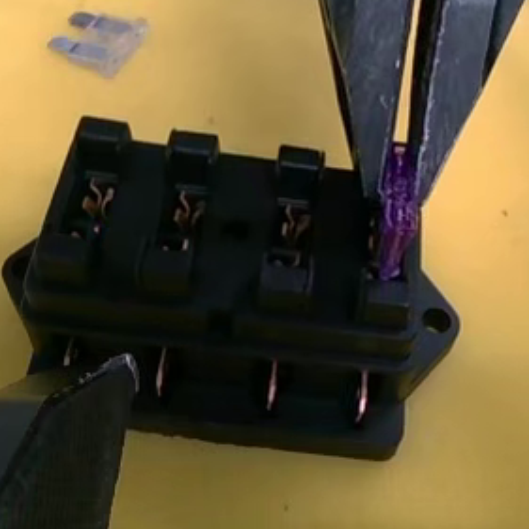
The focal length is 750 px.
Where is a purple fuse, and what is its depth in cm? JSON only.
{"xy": [398, 213], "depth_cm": 11.3}
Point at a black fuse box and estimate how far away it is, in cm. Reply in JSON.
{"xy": [236, 290], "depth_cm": 11.6}
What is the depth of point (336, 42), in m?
0.107
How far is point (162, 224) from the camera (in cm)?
12.1
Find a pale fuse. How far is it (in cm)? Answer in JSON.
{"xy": [98, 40], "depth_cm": 18.0}
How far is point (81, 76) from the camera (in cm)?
17.3
